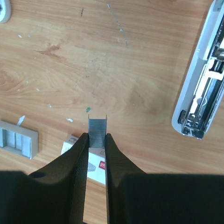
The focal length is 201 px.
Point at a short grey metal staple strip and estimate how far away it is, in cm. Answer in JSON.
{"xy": [98, 132], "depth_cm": 14.1}
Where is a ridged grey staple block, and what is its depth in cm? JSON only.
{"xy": [15, 139], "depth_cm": 23.3}
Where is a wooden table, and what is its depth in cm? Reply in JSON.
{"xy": [119, 56], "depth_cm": 17.3}
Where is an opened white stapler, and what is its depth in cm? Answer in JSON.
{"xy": [213, 65], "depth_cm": 12.9}
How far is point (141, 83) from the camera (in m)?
0.17
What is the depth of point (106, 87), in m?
0.19
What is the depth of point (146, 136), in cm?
19.0
